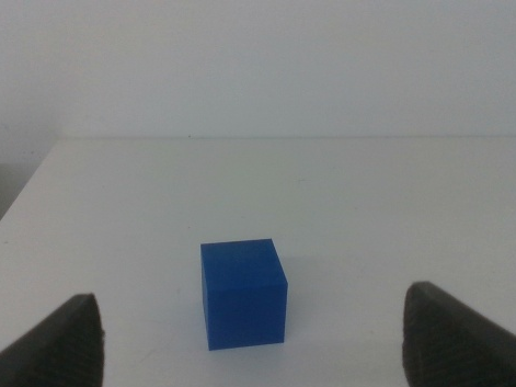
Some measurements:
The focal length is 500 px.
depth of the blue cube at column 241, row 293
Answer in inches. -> 12.1 inches
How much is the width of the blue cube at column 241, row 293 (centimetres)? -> 5.3 centimetres
